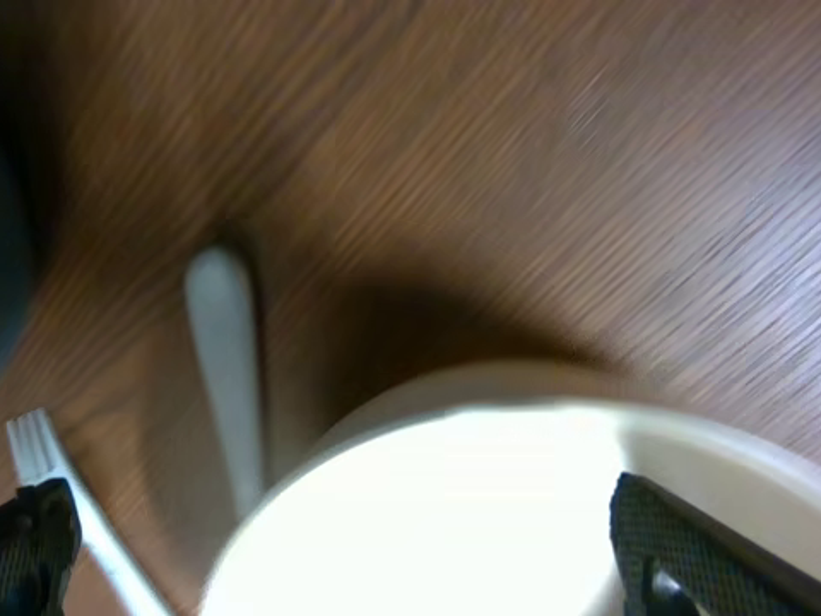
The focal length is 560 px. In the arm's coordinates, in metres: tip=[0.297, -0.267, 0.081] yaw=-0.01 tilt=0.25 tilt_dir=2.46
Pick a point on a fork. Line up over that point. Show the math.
Fork: at (40, 459)
Going straight down, the gripper lands at: (387, 339)
Gap right in the picture ≈ -0.134 m
Gap up in the picture ≈ -0.058 m
Picture right, in the arm's axes = (cos(yaw), sin(yaw)) = (cos(-0.01), sin(-0.01)) = (1.000, -0.010)
Picture up, in the arm's axes = (-sin(yaw), cos(yaw)) = (0.010, 1.000)
Move = gap right · picture right + gap up · picture up = -0.134 · (1.000, -0.010) + (-0.058) · (0.010, 1.000) = (-0.135, -0.057) m
Goal = tip + move = (0.297, -0.267) + (-0.135, -0.057) = (0.162, -0.324) m
Length of the move = √((-0.135)² + (-0.057)²) = 0.147 m
Lined up before moving (within 0.02 m)? 0.147 ≥ 0.02, so no
